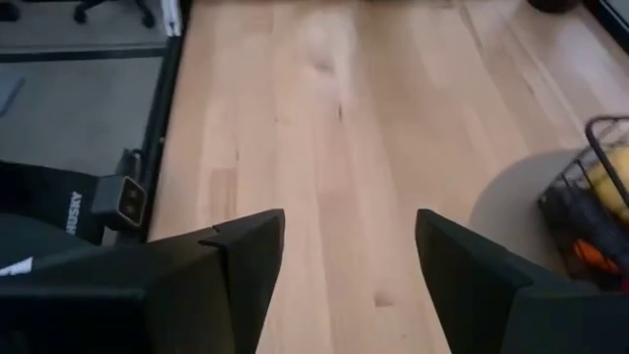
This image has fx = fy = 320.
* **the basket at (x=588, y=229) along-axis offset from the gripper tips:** 7.7 inches.
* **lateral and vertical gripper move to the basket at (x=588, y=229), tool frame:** Right: 10.7 inches and down: 4.3 inches.
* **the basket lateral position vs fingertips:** Right: 10.7 inches.
